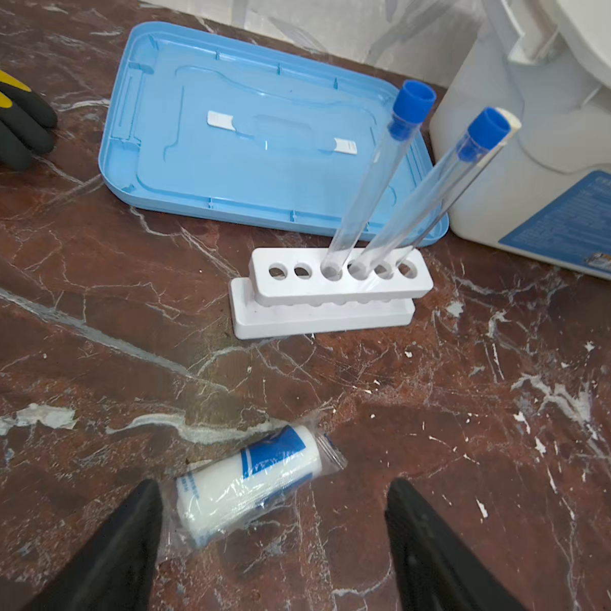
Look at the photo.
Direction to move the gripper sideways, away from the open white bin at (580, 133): left.
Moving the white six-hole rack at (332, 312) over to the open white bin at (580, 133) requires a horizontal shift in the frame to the right.
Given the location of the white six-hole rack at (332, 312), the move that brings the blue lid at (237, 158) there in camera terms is 8.1 cm right, 13.8 cm down and 7.5 cm back.
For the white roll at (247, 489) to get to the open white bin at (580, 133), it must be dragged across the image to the right.
